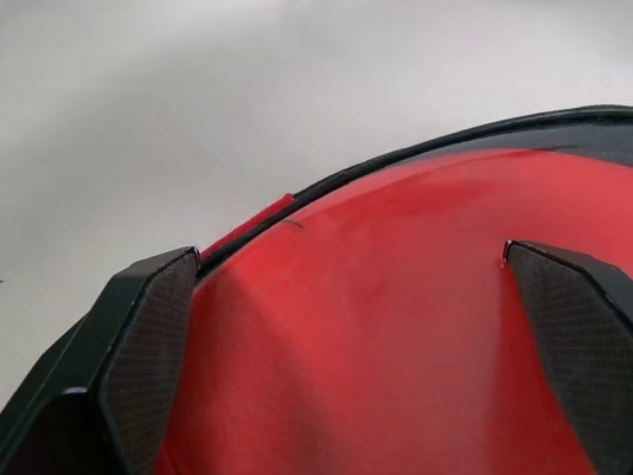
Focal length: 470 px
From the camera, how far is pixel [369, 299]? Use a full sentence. From where the picture was taken, pixel [369, 299] is about 10.2 cm away.
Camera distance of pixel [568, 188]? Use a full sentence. Pixel [568, 188] has a depth from the camera of 11.4 cm.
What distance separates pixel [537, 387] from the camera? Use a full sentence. Measured from the camera, pixel [537, 387] is 9.0 cm away.
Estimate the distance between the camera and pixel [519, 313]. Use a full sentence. The camera sees pixel [519, 313] at a depth of 9.9 cm.
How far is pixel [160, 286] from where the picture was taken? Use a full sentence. The camera depth at pixel [160, 286] is 7.8 cm.
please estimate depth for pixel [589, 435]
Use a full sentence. The range from the camera to pixel [589, 435] is 7.5 cm.
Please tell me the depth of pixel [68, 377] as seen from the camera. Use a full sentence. The distance between the lens and pixel [68, 377] is 5.8 cm.
